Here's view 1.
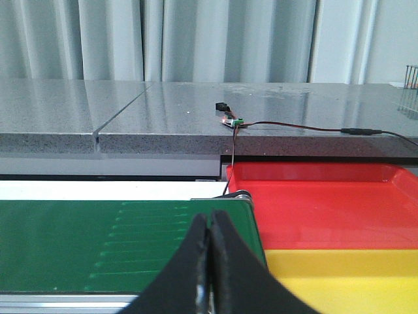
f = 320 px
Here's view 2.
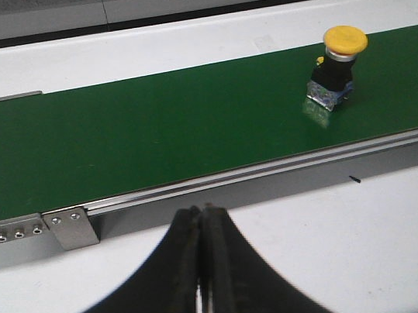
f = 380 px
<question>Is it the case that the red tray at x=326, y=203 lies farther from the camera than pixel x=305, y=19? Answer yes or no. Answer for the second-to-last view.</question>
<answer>No</answer>
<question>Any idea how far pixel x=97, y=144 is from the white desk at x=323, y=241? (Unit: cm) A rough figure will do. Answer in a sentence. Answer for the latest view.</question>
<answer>In the real scene, pixel x=97, y=144 and the white desk at x=323, y=241 are separated by 24 cm, point to point.</answer>
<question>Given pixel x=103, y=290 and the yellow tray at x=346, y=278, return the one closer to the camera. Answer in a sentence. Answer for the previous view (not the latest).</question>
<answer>Comparing how far pixel x=103, y=290 and the yellow tray at x=346, y=278 are from the camera, the nearer is pixel x=103, y=290.</answer>
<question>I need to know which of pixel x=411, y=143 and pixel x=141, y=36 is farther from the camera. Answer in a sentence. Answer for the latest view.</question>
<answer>When pixel x=411, y=143 and pixel x=141, y=36 are compared by camera distance, the farther is pixel x=141, y=36.</answer>
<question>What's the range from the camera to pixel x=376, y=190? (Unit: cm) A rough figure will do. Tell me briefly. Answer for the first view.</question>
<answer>The camera depth at pixel x=376, y=190 is 58 cm.</answer>
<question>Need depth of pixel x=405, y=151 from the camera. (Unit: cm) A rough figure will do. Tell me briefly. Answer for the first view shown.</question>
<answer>Pixel x=405, y=151 has a depth from the camera of 58 cm.</answer>
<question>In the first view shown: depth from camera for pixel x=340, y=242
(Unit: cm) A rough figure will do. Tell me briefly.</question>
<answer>The distance between the lens and pixel x=340, y=242 is 44 cm.</answer>
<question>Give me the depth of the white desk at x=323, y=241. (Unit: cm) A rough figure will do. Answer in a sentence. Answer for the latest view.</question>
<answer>Relative to the camera, the white desk at x=323, y=241 sits at a depth of 38 cm.</answer>
